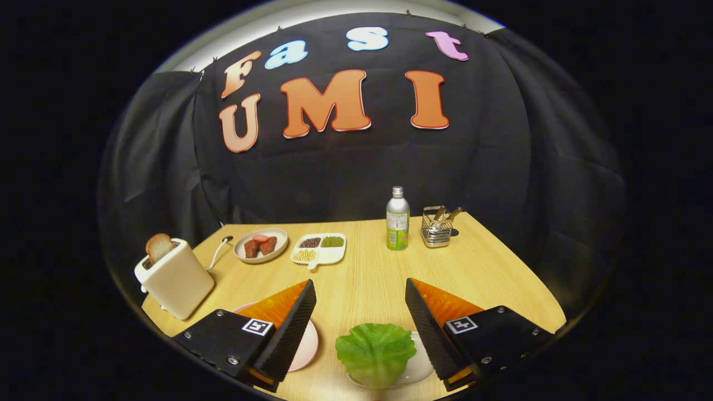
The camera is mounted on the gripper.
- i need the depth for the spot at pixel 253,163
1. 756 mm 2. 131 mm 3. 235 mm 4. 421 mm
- 1.
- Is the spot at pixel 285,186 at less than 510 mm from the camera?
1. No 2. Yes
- 1.
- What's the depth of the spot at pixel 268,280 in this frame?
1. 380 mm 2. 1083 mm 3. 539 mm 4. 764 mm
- 1.
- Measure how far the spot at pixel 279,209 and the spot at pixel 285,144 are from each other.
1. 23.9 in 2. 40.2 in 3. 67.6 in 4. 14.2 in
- 4.
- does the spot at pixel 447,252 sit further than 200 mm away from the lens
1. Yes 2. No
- 1.
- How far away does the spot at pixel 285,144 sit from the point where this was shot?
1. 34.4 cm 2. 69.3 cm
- 2.
